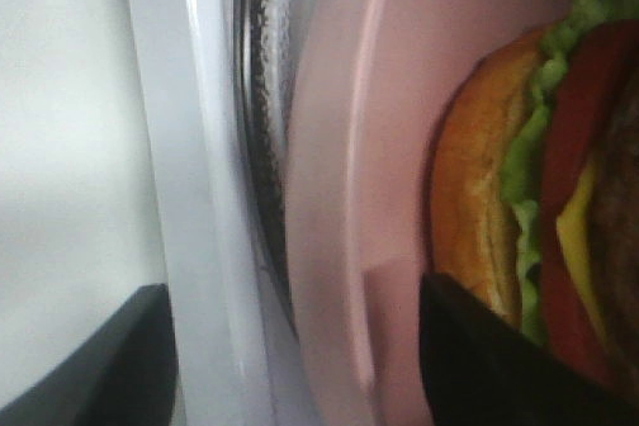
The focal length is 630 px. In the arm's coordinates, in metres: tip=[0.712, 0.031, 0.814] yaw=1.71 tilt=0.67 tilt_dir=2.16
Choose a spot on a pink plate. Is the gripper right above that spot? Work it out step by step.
Pink plate: at (353, 156)
Spot straight below the gripper: (315, 371)
Gap right in the picture ≈ -0.001 m
Gap up in the picture ≈ 0.041 m
Picture right, in the arm's axes = (cos(yaw), sin(yaw)) = (cos(1.71), sin(1.71)) = (-0.139, 0.990)
Picture up, in the arm's axes = (-sin(yaw), cos(yaw)) = (-0.990, -0.139)
Move = gap right * picture right + gap up * picture up = -0.001 * (-0.139, 0.990) + 0.041 * (-0.990, -0.139) = (-0.040, -0.007) m
Target = tip + move = (0.712, 0.031) + (-0.040, -0.007) = (0.672, 0.024) m
Length of the move = sqrt((-0.040)^2 + (-0.007)^2) = 0.041 m
Lined up (within 0.02 m)? 0.041 >= 0.02, so no
